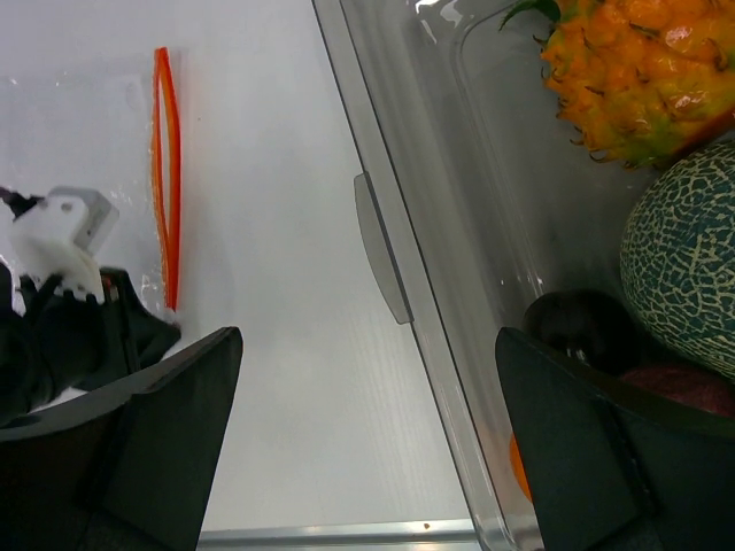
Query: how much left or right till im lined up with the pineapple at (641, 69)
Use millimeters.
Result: right 122 mm
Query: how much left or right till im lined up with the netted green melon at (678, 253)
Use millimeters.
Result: right 130 mm
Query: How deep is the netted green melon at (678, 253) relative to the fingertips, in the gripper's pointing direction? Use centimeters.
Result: around 4.7 cm
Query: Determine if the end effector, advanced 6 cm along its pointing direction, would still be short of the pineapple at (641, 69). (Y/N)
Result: Y
